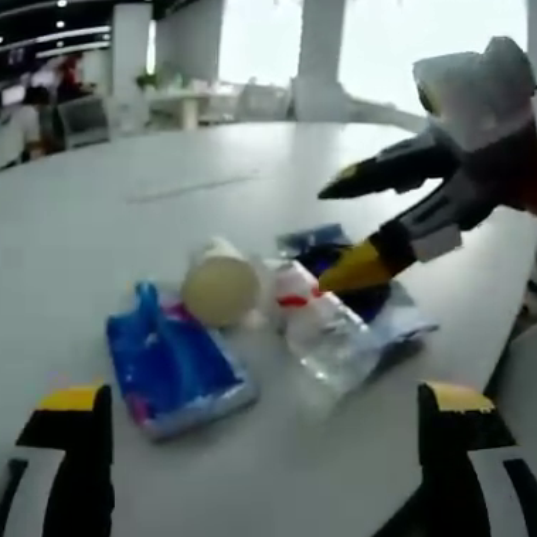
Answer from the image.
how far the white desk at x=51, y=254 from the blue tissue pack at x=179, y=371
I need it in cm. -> approx. 31.2 cm
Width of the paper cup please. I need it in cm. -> approx. 7.4 cm
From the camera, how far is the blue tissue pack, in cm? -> approx. 19.8 cm
